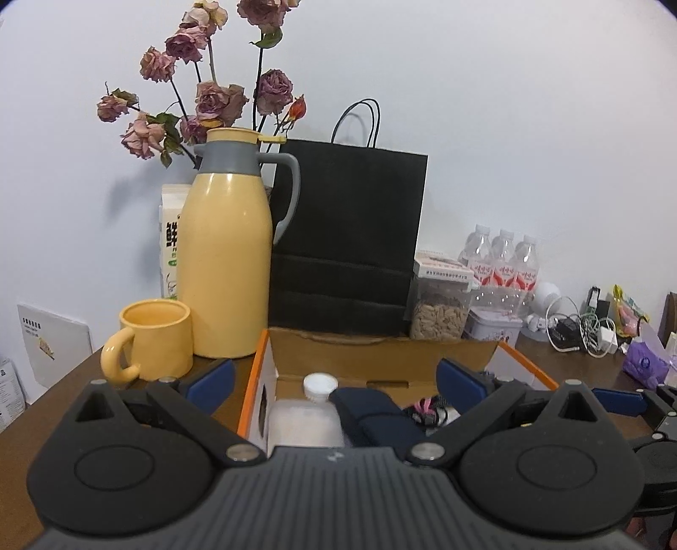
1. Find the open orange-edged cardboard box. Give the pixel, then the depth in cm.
(383,354), 39.2 centimetres
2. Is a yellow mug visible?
Yep
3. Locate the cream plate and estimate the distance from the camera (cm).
Not in the image
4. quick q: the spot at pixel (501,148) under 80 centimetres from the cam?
Yep
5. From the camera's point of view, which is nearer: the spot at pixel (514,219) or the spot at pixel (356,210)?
The spot at pixel (356,210)
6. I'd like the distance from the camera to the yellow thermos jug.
38.7 centimetres
